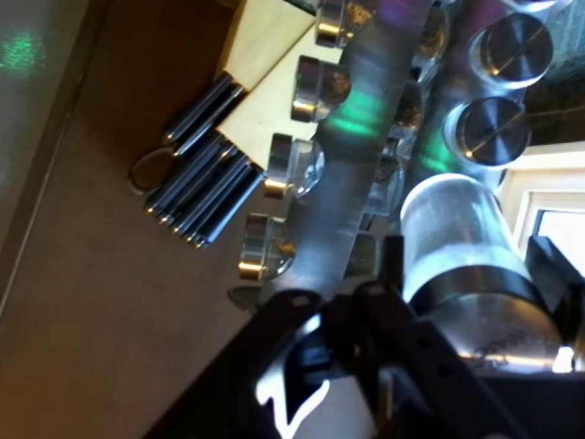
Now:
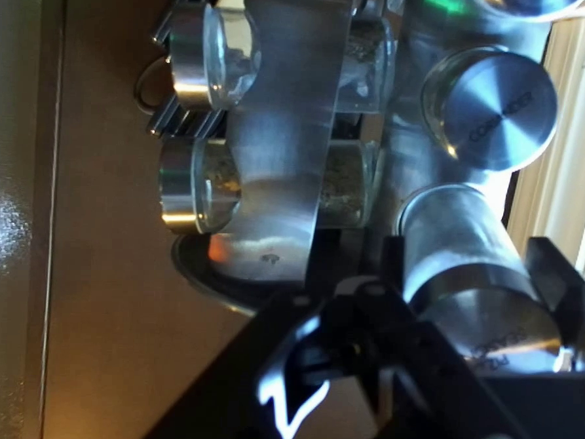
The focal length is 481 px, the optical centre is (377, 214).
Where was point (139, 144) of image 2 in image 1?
[115, 219]
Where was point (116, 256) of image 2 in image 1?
[67, 322]
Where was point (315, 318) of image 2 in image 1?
on the gripper
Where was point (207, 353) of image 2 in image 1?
[138, 429]
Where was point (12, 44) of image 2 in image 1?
[19, 117]
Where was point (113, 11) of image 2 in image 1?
[120, 104]
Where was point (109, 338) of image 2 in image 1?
[38, 408]
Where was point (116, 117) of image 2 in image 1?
[101, 192]
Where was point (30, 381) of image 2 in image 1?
out of view
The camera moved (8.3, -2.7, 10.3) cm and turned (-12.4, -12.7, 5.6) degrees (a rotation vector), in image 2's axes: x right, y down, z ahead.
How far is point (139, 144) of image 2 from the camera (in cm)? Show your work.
Match in image 1: (115, 219)
Lens distortion: small
Corrected for the turn = (115, 219) rotated by (12.4, 12.7, -5.6) degrees = (234, 136)
Parallax in x = 234 - 139 = 95 px
Pixels from centre = 234 - 377 = -143 px
Depth = (focal length * move right - pixels from centre * move ahead) / parallax = (481 * 8.3 - (-143) * 10.3) / 95 = (3992.3 - (-1472.9)) / 95 = 5465.2 / 95 = 57.5 cm
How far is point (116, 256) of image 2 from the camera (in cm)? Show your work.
Match in image 1: (67, 322)
Lens distortion: small
Corrected for the turn = (67, 322) rotated by (12.4, 12.7, -5.6) degrees = (212, 231)
Parallax in x = 212 - 116 = 96 px
Pixels from centre = 212 - 377 = -165 px
Depth = (focal length * move right - pixels from centre * move ahead) / parallax = (481 * 8.3 - (-165) * 10.3) / 96 = (3992.3 - (-1699.5)) / 96 = 5691.8 / 96 = 59.3 cm
